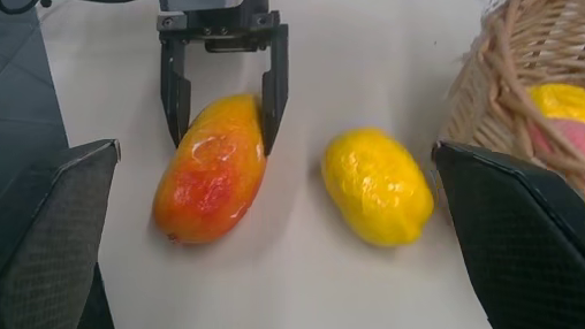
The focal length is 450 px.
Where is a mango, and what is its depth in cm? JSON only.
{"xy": [212, 178], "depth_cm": 24.3}
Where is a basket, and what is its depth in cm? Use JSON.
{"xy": [549, 25], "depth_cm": 27.7}
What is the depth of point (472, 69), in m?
0.246
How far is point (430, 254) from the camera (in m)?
0.254
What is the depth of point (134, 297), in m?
0.247
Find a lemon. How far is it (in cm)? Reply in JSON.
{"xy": [373, 178], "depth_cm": 24.2}
